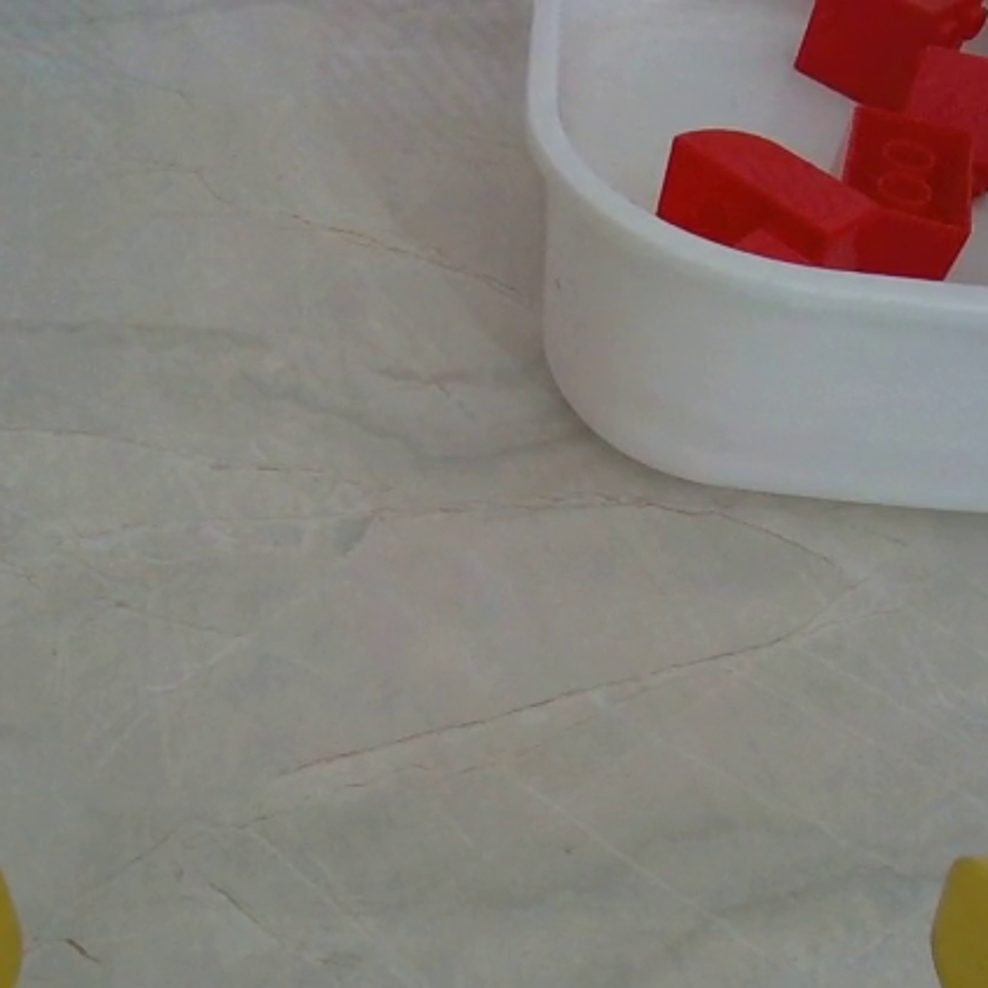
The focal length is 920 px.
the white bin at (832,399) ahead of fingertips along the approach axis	9.0 centimetres
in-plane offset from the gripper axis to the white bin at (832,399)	right 6.4 centimetres; up 2.8 centimetres
